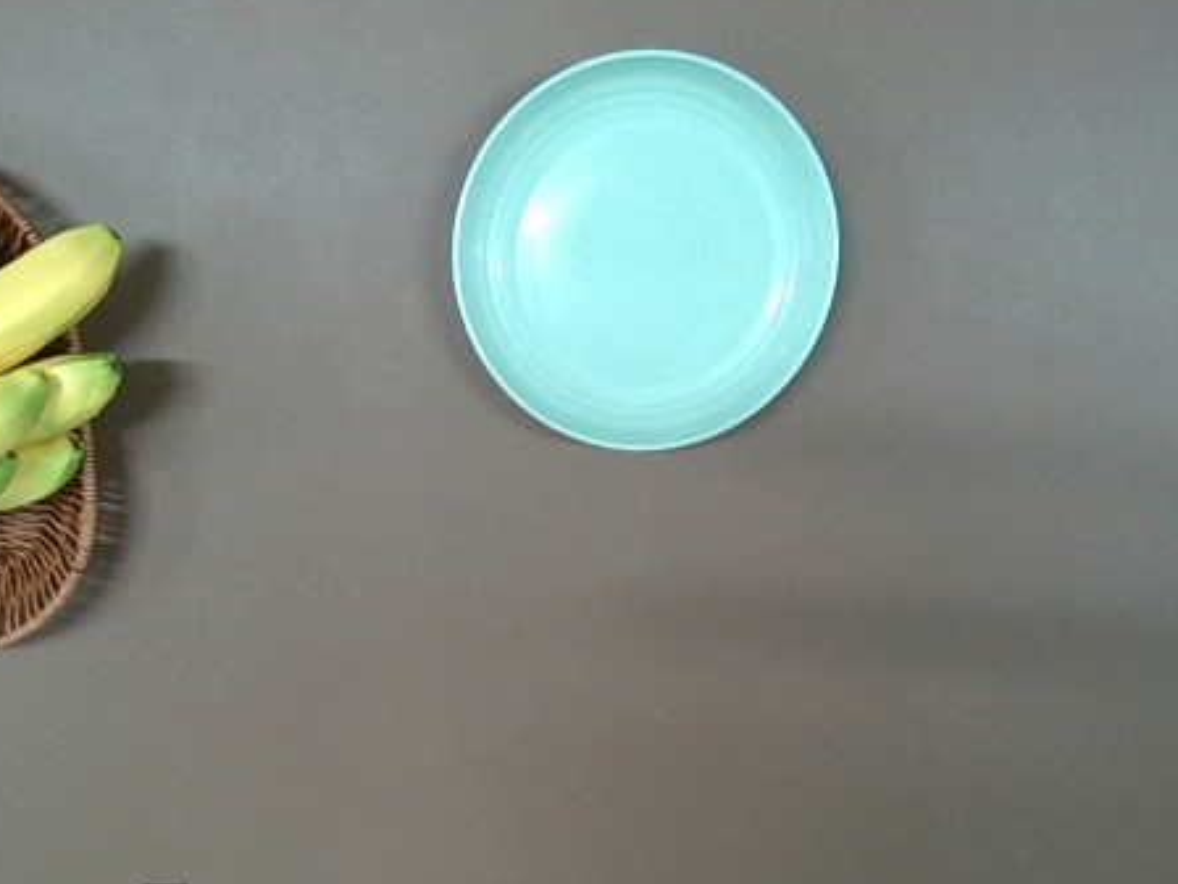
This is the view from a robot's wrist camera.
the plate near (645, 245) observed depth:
54.2 centimeters
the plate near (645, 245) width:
19.8 centimeters
